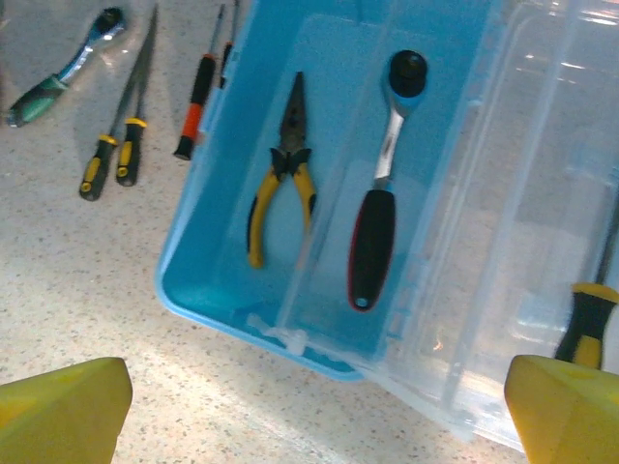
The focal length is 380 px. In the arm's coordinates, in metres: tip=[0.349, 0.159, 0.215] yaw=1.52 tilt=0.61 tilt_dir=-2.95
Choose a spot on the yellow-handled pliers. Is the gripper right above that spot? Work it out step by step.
Yellow-handled pliers: pixel (266, 197)
Spot straight below the gripper: (359, 315)
Error right in the picture ≈ -0.070 m
Error up in the picture ≈ 0.093 m
Picture right, in the arm's axes = (cos(yaw), sin(yaw)) = (cos(1.52), sin(1.52)) = (0.051, 0.999)
Picture up, in the arm's axes = (-sin(yaw), cos(yaw)) = (-0.999, 0.051)
Move = error right × picture right + error up × picture up = -0.070 × (0.051, 0.999) + 0.093 × (-0.999, 0.051) = (-0.096, -0.065) m
Target = tip + move = (0.349, 0.159) + (-0.096, -0.065) = (0.253, 0.094) m
Length of the move = √((-0.096)² + (-0.065)²) = 0.116 m
Lined up (within 0.02 m)? 0.116 ≥ 0.02, so no
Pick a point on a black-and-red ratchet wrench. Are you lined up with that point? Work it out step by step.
Black-and-red ratchet wrench: pixel (380, 203)
Spot straight below the gripper: (359, 315)
Error right in the picture ≈ 0.018 m
Error up in the picture ≈ 0.067 m
Picture right, in the arm's axes = (cos(yaw), sin(yaw)) = (cos(1.52), sin(1.52)) = (0.051, 0.999)
Picture up, in the arm's axes = (-sin(yaw), cos(yaw)) = (-0.999, 0.051)
Move = error right × picture right + error up × picture up = 0.018 × (0.051, 0.999) + 0.067 × (-0.999, 0.051) = (-0.066, 0.021) m
Target = tip + move = (0.349, 0.159) + (-0.066, 0.021) = (0.283, 0.180) m
Length of the move = √((-0.066)² + 0.021²) = 0.069 m
Lined up (within 0.02 m)? 0.069 ≥ 0.02, so no
